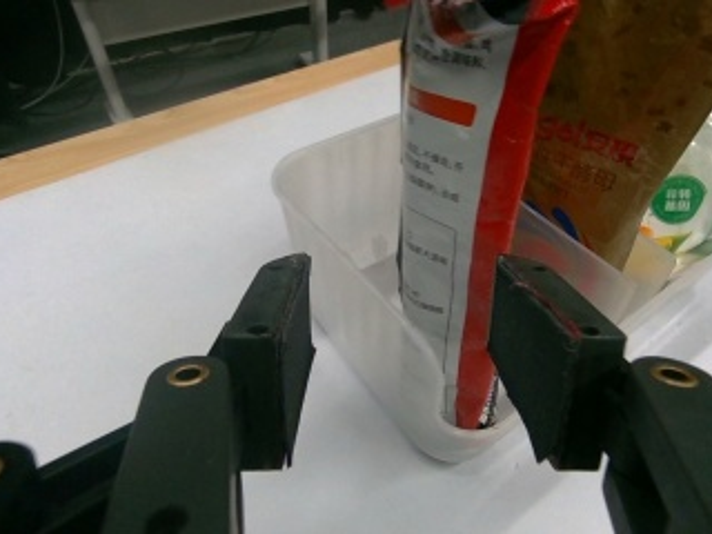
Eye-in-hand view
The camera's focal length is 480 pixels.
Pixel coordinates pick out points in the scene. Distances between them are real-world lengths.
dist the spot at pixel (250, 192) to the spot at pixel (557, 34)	278 mm
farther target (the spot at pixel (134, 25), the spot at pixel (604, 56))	the spot at pixel (134, 25)
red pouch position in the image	(463, 190)
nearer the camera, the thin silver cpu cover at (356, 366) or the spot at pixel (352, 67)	no thin silver cpu cover visible
